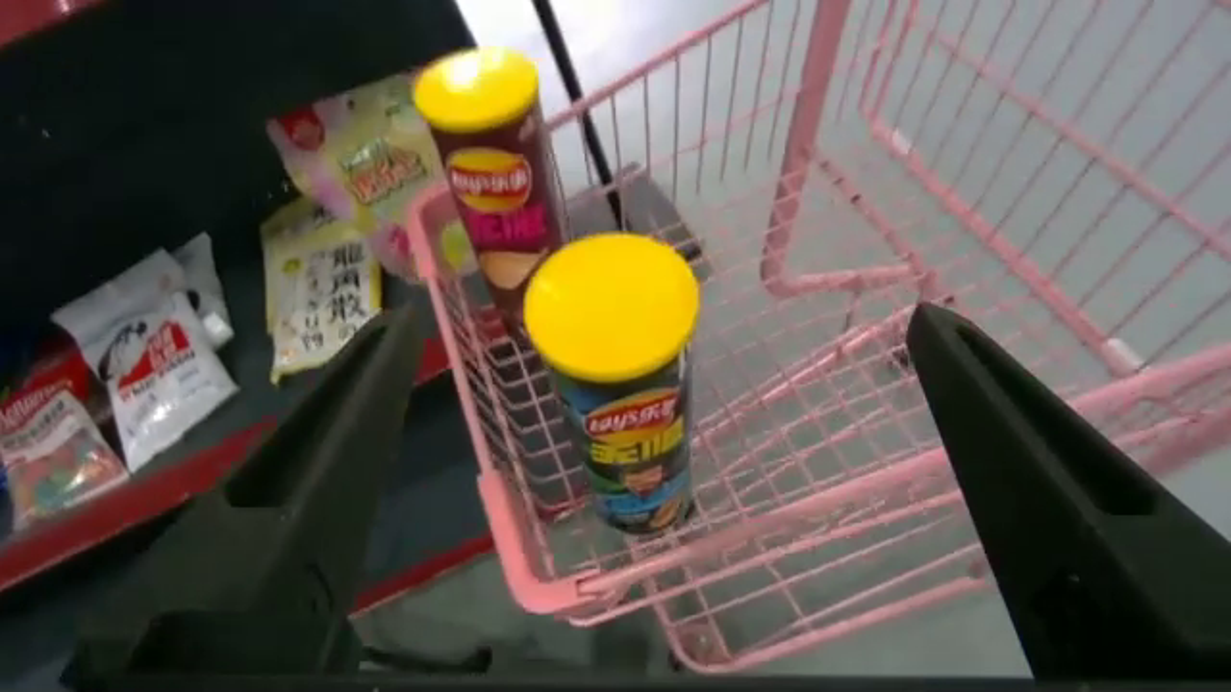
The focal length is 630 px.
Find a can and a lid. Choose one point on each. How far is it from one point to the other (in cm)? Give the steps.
Can: at (476, 87), depth ≈ 33.9 cm
Lid: at (612, 291), depth ≈ 24.0 cm
Offset across the image ≈ 14.0 cm
Depth offset = 33.9 − 24.0 = 9.9 cm
Total distance = √(offset across the image² + depth offset²) = √(14.0² + 9.9²) = 17.1 cm
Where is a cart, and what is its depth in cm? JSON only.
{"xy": [951, 152], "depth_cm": 122.6}
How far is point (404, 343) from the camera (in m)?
0.11
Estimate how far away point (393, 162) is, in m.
0.59
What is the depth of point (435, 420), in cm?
105.7
